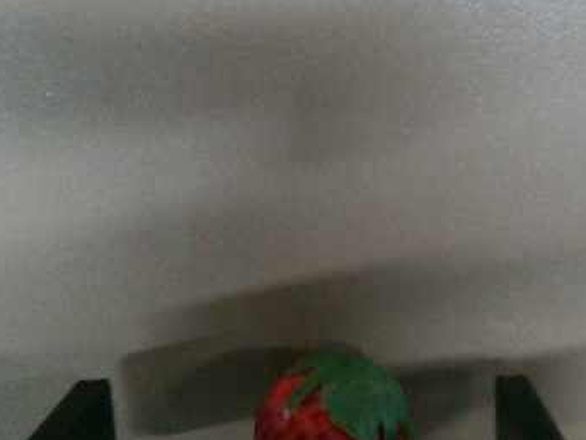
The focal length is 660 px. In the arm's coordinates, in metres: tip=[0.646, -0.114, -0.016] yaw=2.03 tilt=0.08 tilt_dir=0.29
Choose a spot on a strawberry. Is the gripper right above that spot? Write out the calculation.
Strawberry: at (333, 420)
Going straight down, the gripper lands at: (306, 391)
Error right in the picture: about 0.008 m
Error up in the picture: about 0.015 m, after correcting for the viewing angle (in raw pixels, the point is below the landing spot)
Picture right, in the arm's axes = (cos(yaw), sin(yaw)) = (cos(2.03), sin(2.03)) = (-0.443, 0.896)
Picture up, in the arm's axes = (-sin(yaw), cos(yaw)) = (-0.896, -0.443)
Move = error right * picture right + error up * picture up = 0.008 * (-0.443, 0.896) + 0.015 * (-0.896, -0.443) = (-0.017, 0.001) m
Goal = tip + move = (0.646, -0.114) + (-0.017, 0.001) = (0.629, -0.113) m
Distance to move = sqrt((-0.017)^2 + 0.001^2) = 0.017 m
Lined up (within 0.02 m)? 0.017 < 0.02, so yes
